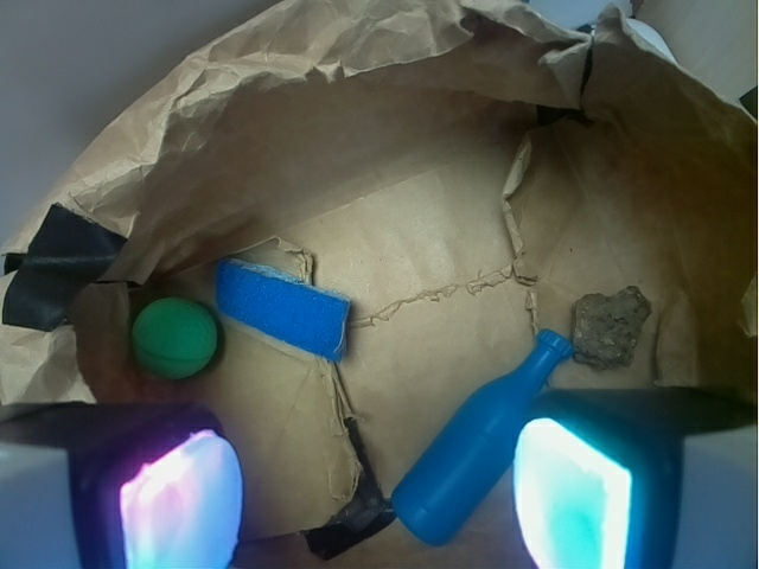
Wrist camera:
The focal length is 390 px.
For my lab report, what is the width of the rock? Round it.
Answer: I'd say 3 cm.
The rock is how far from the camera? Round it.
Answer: Estimated at 17 cm.
